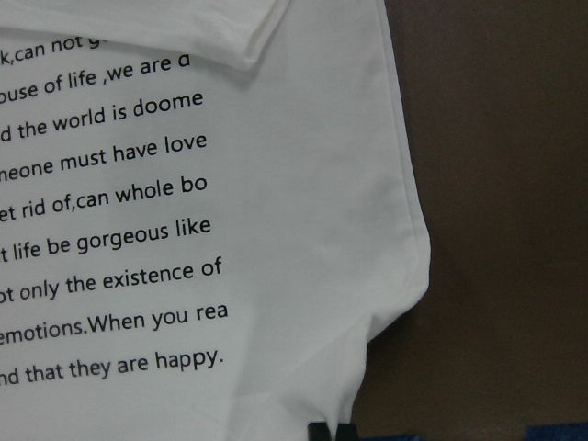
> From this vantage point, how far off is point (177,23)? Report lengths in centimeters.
That's 22.7cm.
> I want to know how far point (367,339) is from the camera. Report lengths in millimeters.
187mm or so.
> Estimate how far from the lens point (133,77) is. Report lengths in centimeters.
Estimated at 23.0cm.
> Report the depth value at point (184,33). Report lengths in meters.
Its depth is about 0.226m.
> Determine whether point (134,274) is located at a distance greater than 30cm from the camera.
no
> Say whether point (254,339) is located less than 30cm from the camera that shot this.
yes
